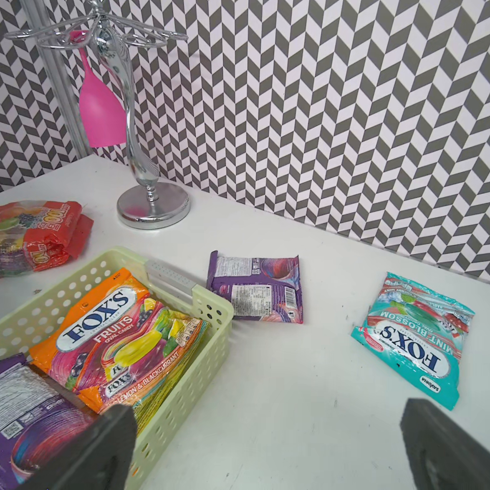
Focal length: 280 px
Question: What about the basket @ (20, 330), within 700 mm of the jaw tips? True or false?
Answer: True

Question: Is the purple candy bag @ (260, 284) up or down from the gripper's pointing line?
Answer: Down

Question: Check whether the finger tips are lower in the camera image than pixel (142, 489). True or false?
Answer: False

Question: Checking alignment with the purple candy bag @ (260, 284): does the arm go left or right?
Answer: Right

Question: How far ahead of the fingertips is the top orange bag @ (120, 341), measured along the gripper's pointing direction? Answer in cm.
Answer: 19.4 cm

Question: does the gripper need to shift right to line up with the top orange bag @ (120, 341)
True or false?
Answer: False

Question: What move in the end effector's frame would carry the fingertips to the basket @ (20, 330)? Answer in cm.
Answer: Left by 27.8 cm; down by 14.2 cm; forward by 19.6 cm

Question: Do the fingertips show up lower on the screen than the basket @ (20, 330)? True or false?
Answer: True

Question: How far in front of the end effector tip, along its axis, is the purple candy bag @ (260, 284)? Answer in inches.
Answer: 12.3 in

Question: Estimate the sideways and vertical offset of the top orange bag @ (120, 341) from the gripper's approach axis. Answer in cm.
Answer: Left by 15.8 cm; down by 15.5 cm

